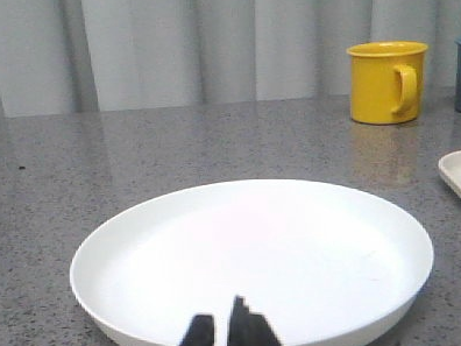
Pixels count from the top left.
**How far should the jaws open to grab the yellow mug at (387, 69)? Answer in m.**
About 0.067 meters.

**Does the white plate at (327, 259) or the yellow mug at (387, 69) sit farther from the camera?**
The yellow mug.

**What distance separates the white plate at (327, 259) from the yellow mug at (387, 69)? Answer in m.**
About 0.292 meters.

